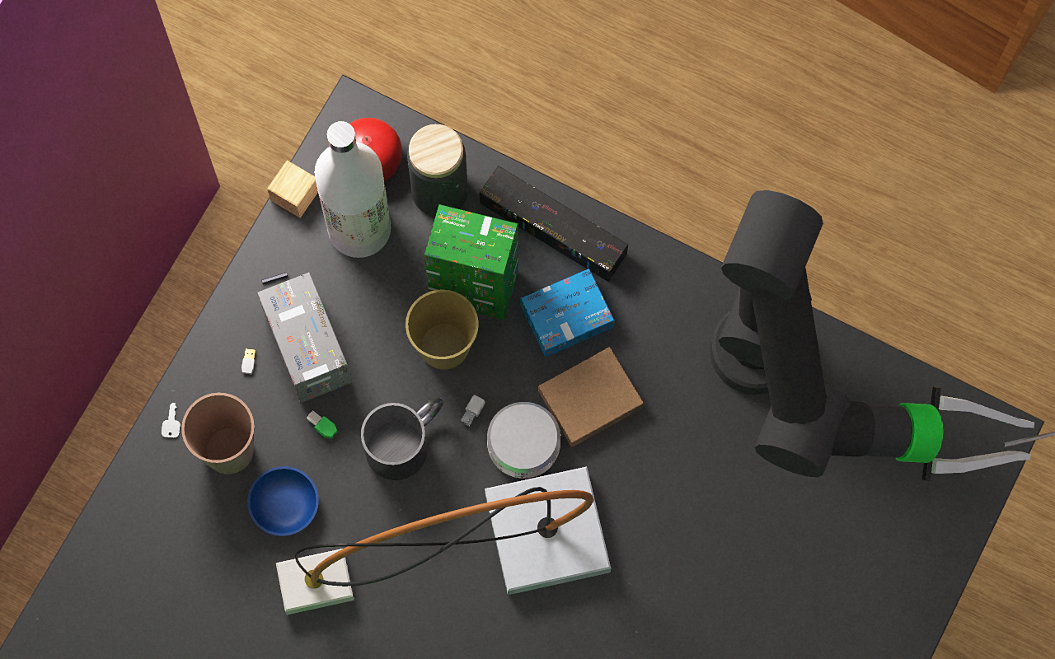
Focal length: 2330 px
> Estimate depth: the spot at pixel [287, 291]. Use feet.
8.8 ft
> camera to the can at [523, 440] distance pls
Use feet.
8.8 ft
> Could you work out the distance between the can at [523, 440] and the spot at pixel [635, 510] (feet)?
0.5 ft
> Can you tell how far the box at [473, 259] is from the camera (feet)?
8.5 ft
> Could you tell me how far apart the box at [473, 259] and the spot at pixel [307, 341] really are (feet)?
0.7 ft
